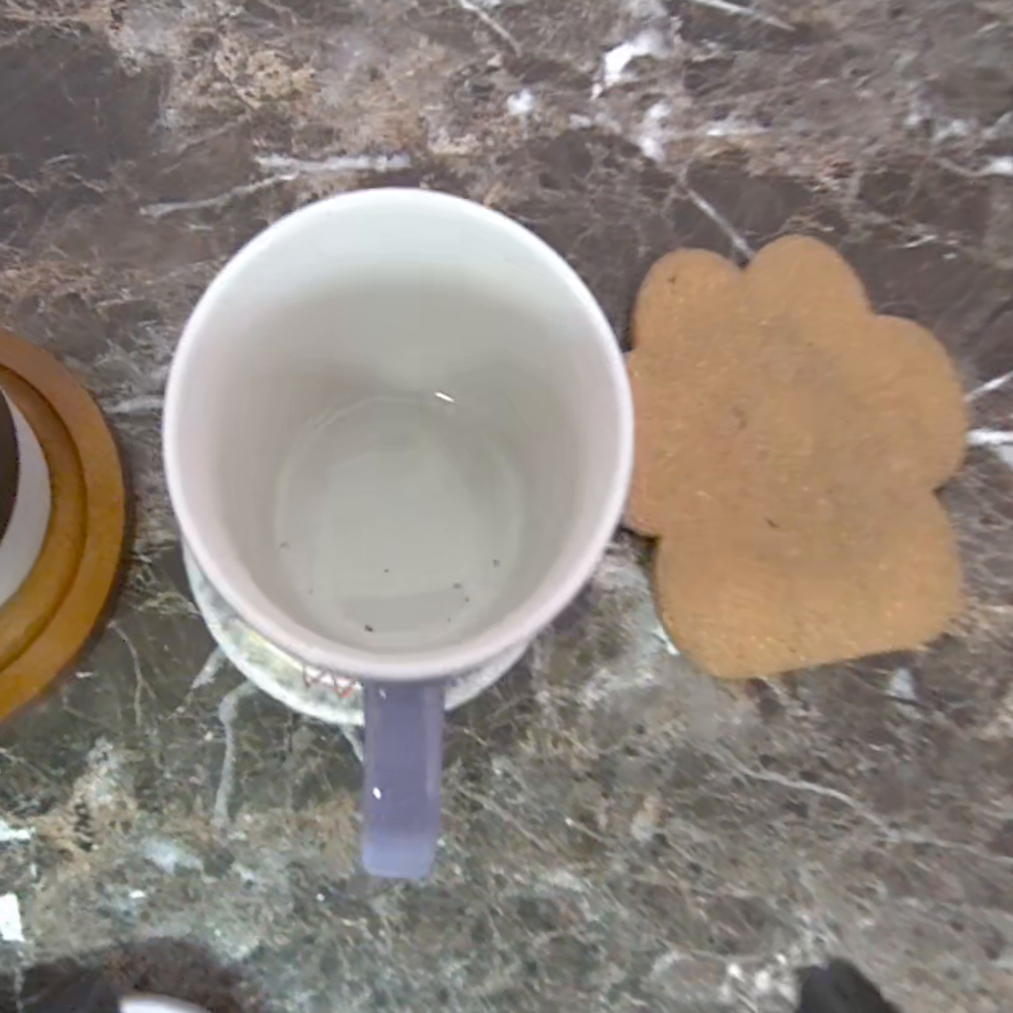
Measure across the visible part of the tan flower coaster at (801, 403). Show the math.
True size ≈ 12.3 cm
Edge pixels: (791, 668), (798, 236)
Apparent size = √((798 − 791)² + (668 − 236)²) = 432 px
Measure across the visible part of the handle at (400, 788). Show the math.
True size ≈ 3.6 cm
Edge pixels: (399, 878), (403, 683)
Apparent size = √((403 − 399)² + (878 − 683)²) = 195 px
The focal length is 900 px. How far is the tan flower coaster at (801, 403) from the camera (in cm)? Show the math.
Depth = focal length × true size ÷ apparent size = 900 × 12.3 ÷ 432 = 25.6 cm
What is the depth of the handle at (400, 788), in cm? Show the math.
Depth = focal length × true size ÷ apparent size = 900 × 3.6 ÷ 195 = 16.6 cm
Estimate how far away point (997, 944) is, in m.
0.245
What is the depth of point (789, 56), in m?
0.297
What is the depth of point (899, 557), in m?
0.259
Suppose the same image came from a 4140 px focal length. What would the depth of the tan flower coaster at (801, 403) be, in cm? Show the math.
Depth = focal length × true size ÷ apparent size = 4140 × 12.3 ÷ 432 = 117.9 cm
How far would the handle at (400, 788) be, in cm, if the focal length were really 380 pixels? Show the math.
Depth = focal length × true size ÷ apparent size = 380 × 3.6 ÷ 195 = 7.0 cm
